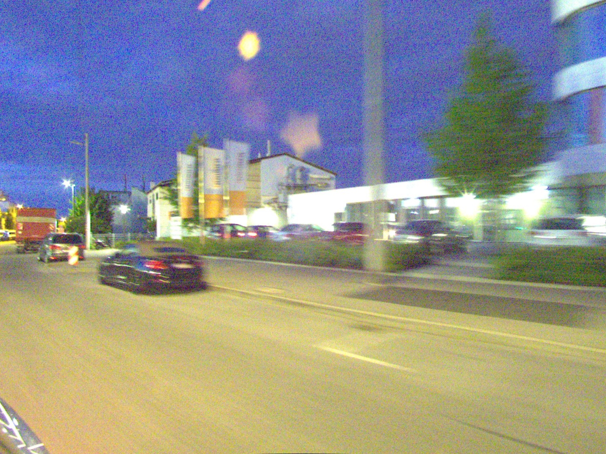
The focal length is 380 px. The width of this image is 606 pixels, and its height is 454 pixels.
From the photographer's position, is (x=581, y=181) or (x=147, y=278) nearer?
(x=147, y=278)

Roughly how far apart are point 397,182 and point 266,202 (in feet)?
98.7

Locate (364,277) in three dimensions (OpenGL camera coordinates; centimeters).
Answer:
(191, -153, -1178)

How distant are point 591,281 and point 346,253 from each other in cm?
811

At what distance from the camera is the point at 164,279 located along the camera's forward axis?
9723mm

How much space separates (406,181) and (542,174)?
13.7 m

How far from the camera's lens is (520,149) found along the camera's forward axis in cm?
1428

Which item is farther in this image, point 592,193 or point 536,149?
point 592,193

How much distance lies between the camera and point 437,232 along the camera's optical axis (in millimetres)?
15028

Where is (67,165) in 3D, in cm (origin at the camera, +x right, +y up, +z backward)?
(-982, 251, -1579)

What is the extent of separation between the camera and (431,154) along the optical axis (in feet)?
49.3

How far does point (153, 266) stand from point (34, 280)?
22.6 feet

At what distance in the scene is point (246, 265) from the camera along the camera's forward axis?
53.0 feet

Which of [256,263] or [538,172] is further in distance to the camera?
[256,263]

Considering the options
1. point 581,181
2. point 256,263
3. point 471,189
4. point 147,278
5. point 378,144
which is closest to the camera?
point 147,278

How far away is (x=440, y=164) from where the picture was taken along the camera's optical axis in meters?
13.7

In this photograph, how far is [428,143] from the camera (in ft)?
48.9

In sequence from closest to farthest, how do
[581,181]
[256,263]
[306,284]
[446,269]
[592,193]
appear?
1. [306,284]
2. [446,269]
3. [256,263]
4. [581,181]
5. [592,193]

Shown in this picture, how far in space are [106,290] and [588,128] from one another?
19.6 meters

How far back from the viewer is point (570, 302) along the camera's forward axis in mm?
7425

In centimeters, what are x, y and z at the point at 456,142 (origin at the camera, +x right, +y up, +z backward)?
(589, 314, -1443)

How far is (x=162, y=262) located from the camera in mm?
9659

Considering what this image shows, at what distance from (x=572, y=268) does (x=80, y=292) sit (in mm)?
12521
